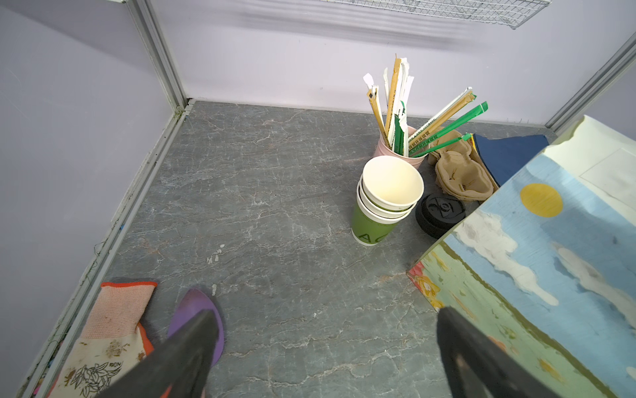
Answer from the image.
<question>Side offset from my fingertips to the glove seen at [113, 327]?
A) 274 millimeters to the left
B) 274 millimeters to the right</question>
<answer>A</answer>
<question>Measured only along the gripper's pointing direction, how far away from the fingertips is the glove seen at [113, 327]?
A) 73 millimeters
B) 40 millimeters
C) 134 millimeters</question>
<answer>C</answer>
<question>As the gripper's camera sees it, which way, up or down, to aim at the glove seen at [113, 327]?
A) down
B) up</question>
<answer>A</answer>
